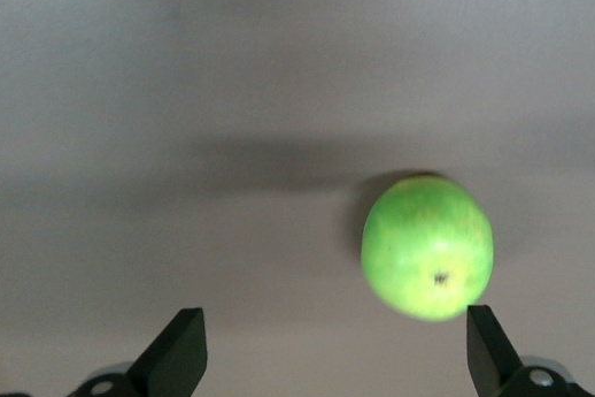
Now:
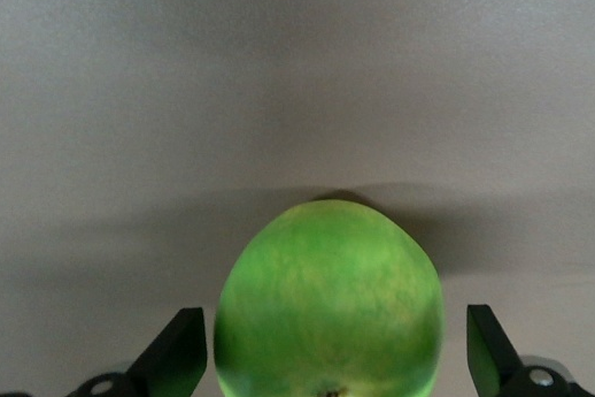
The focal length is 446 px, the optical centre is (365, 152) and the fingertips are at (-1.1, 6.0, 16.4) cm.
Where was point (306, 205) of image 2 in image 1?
[411, 179]
